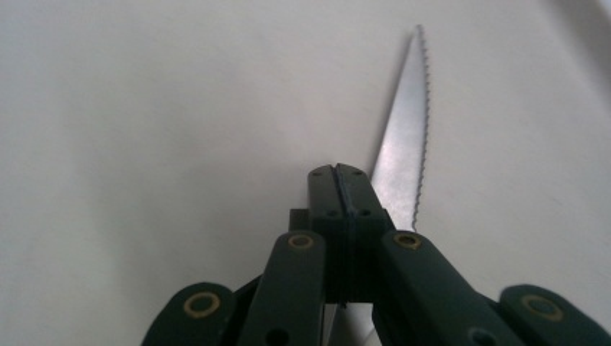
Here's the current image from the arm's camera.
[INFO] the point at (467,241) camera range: 10.8 cm
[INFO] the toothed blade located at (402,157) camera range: 11.1 cm
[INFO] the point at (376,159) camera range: 11.2 cm
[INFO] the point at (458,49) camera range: 11.3 cm
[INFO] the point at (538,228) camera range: 10.7 cm
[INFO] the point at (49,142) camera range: 11.9 cm
